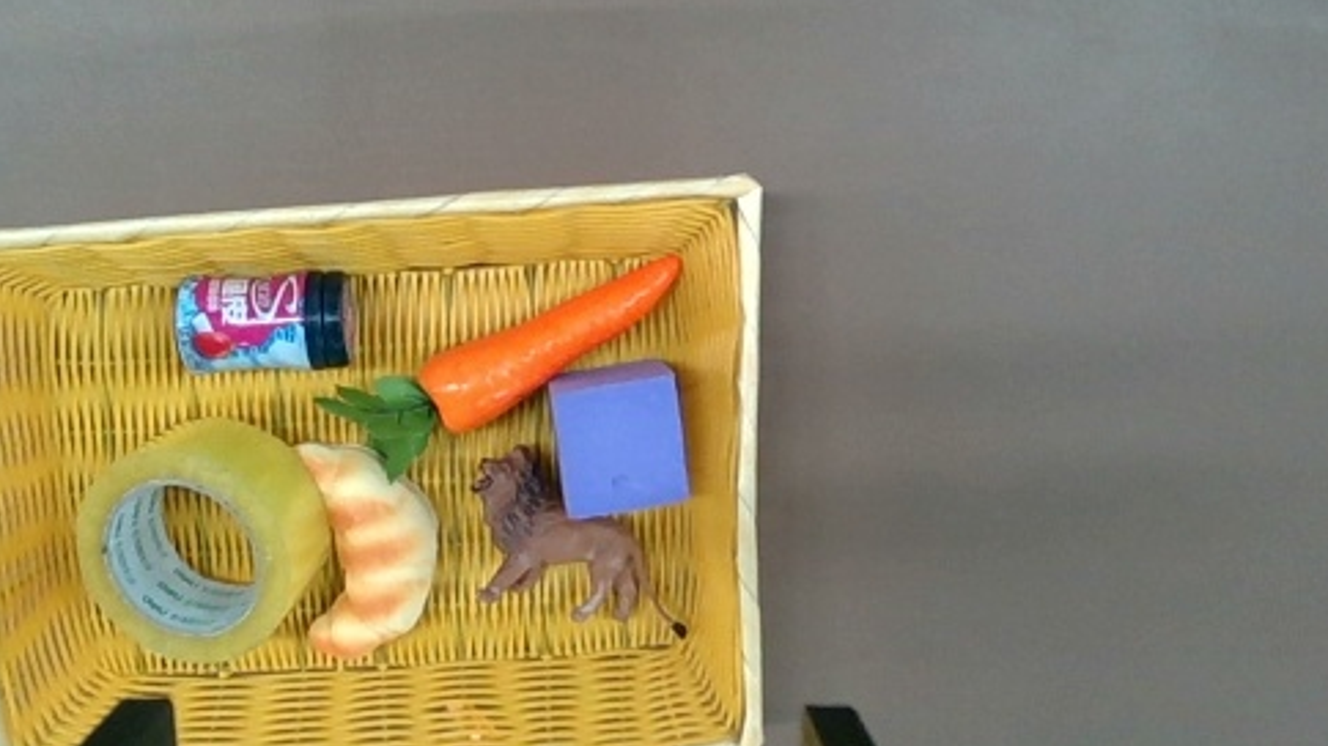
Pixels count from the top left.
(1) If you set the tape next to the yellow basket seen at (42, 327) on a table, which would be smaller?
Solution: the tape
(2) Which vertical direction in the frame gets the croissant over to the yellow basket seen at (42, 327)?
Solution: up
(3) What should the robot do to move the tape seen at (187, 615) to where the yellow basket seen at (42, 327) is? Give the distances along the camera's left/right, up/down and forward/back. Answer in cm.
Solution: left by 7.7 centimeters; up by 14.3 centimeters; forward by 0.9 centimeters
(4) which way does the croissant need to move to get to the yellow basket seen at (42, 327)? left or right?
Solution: left
